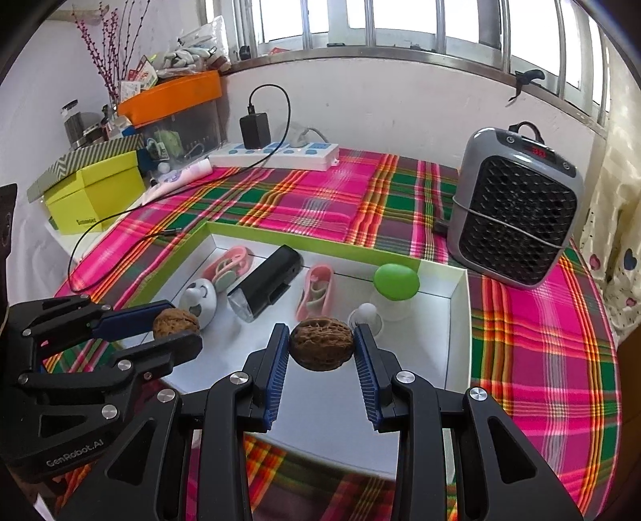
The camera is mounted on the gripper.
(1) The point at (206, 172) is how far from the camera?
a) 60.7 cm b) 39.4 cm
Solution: b
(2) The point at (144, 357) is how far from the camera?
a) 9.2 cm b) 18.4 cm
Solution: a
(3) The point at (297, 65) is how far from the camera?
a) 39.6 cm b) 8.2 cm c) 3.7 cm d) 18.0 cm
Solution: a
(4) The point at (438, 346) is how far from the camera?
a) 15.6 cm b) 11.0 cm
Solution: a
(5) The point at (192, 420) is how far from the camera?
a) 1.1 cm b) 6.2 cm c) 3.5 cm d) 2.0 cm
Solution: b
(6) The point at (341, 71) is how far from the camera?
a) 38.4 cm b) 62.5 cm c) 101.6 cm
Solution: a
